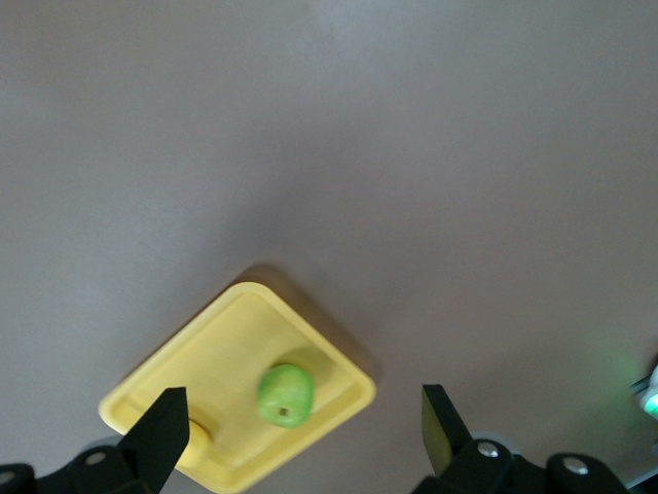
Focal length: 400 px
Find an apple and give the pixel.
<284, 395>

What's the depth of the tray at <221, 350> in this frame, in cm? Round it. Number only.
57

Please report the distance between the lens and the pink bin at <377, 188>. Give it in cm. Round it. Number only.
no pink bin visible

